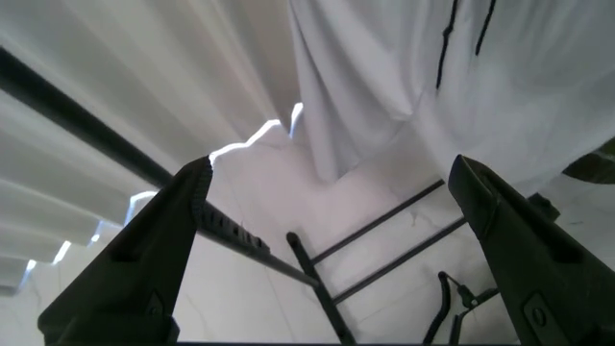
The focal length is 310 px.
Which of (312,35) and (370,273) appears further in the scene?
(370,273)

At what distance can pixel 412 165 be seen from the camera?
3.727 ft

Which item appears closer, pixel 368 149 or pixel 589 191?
pixel 368 149

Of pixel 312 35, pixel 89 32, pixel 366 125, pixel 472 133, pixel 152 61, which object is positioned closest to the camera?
pixel 312 35

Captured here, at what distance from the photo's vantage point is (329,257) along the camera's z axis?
1.067 m

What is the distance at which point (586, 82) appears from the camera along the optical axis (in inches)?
13.62

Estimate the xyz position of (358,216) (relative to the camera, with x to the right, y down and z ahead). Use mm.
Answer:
(184, 149, 1105)

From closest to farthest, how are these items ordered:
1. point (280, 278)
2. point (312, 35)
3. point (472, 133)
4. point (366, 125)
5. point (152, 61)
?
point (312, 35) → point (472, 133) → point (366, 125) → point (152, 61) → point (280, 278)

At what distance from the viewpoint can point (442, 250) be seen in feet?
3.252

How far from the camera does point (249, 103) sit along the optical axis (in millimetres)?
1218

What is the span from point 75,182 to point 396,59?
119.4 cm

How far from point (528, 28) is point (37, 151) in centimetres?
124.4

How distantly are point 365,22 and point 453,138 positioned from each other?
9.52 inches

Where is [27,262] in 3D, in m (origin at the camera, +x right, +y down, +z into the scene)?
(-1.164, 0.368, 1.285)

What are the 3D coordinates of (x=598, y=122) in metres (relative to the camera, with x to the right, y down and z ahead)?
(0.353, -0.063, 0.376)

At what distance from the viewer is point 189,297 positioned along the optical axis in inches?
44.12

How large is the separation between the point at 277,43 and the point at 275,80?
0.501ft

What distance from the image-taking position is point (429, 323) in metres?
0.912

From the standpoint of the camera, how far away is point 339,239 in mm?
1084

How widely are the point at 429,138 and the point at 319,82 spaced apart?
19.8 centimetres

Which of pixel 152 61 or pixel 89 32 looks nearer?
pixel 89 32

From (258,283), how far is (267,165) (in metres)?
0.462

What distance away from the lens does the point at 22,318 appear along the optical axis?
1.239m
